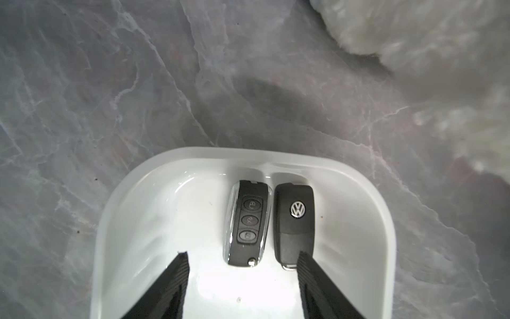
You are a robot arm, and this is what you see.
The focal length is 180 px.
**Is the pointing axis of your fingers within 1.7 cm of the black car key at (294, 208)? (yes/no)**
no

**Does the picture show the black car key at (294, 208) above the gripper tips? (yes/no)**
yes

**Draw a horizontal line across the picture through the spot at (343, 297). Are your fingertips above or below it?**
above

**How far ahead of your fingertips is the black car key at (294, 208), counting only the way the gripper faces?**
~5 cm

